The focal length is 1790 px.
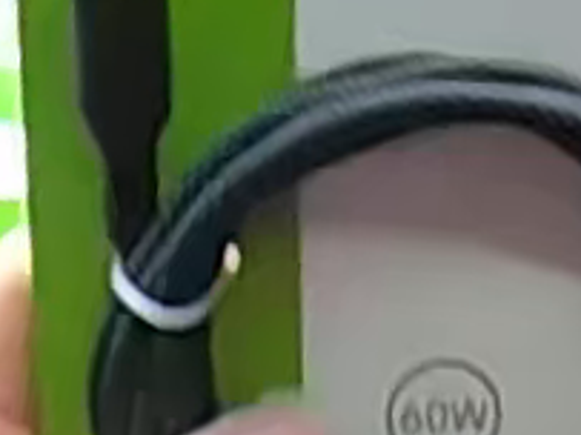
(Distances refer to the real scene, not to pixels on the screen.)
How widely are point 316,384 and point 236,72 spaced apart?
0.132ft

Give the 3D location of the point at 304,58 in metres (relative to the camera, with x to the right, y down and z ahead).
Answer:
(0.002, -0.019, 0.218)

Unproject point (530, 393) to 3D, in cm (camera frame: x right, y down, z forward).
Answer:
(3.1, 2.3, 22.8)

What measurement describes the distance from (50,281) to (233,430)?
0.030m

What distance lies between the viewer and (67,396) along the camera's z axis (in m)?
0.221

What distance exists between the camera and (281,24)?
21.8 centimetres

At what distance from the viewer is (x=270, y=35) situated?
0.218 m

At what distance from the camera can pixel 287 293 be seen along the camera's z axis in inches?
8.83

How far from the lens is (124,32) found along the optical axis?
0.210 metres

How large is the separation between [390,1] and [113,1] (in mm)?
34

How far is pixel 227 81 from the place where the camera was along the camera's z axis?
219mm

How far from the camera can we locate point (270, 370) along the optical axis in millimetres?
225

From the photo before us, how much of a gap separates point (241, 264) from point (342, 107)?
2.8 centimetres

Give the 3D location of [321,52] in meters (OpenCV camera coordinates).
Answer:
(0.004, -0.020, 0.219)

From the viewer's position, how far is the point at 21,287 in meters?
0.222

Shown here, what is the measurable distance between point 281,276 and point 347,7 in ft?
0.112

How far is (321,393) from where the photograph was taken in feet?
0.742
